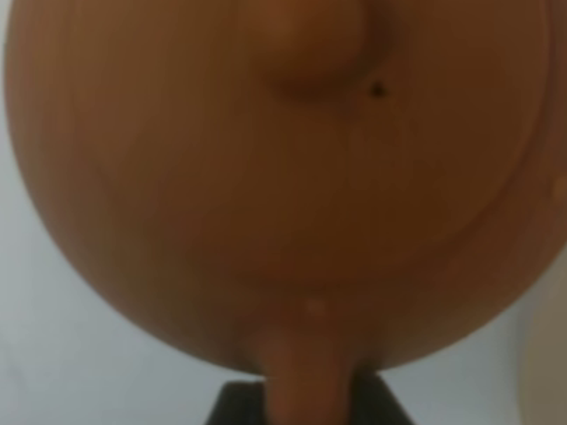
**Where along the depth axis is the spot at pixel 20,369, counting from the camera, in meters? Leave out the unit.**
0.264

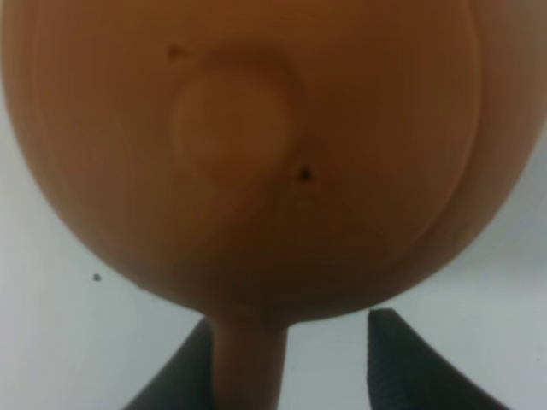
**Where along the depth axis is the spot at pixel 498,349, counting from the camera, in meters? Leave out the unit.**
0.143

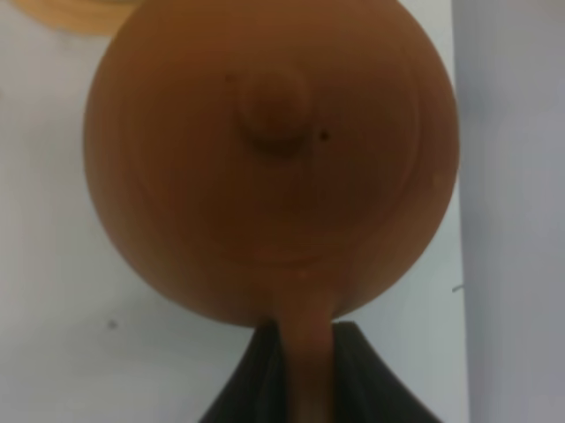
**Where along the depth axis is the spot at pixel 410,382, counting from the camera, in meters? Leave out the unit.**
0.300

